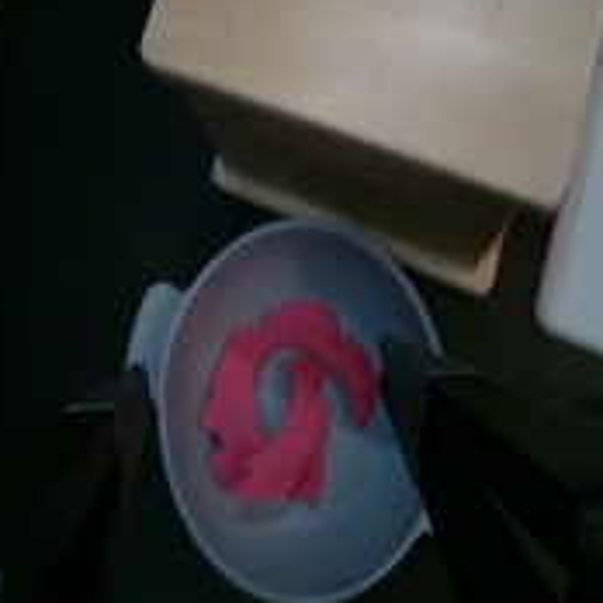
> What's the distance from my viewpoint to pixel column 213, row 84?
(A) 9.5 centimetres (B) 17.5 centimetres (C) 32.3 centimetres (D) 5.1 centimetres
(B) 17.5 centimetres
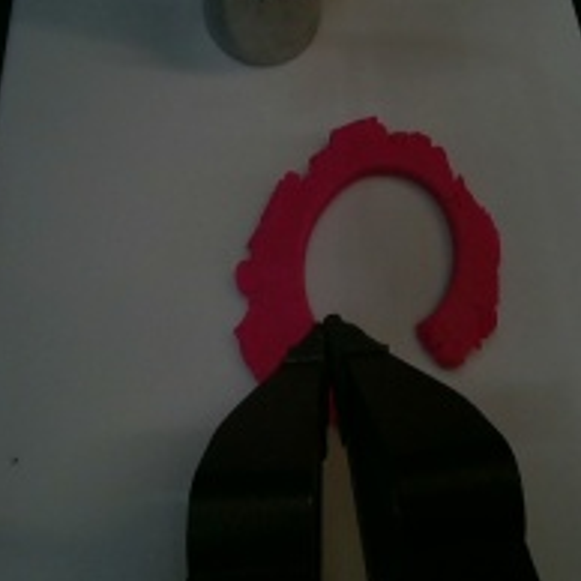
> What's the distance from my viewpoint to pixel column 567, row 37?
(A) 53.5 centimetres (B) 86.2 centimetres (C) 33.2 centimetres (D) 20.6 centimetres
(D) 20.6 centimetres
